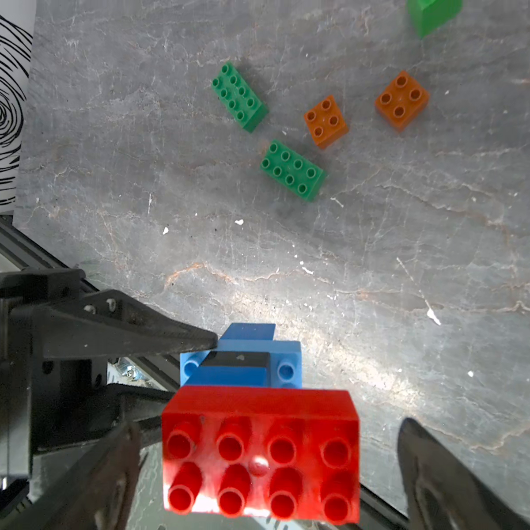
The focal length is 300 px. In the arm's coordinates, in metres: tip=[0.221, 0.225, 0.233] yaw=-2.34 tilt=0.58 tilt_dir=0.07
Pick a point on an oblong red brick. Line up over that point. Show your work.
Oblong red brick: at (261, 453)
Spot straight below the gripper: (270, 433)
Error right in the picture ≈ -0.002 m
Error up in the picture ≈ -0.006 m
Picture right, in the arm's axes = (cos(yaw), sin(yaw)) = (cos(-2.34), sin(-2.34)) = (-0.696, -0.718)
Picture up, in the arm's axes = (-sin(yaw), cos(yaw)) = (0.718, -0.696)
Move = error right × picture right + error up × picture up = -0.002 × (-0.696, -0.718) + (-0.006) × (0.718, -0.696) = (-0.003, 0.006) m
New position = tip + move = (0.221, 0.225) + (-0.003, 0.006) = (0.218, 0.231) m
Length of the move = √((-0.003)² + 0.006²) = 0.007 m
Lined up before the move (within 0.02 m)? 0.007 < 0.02, so yes
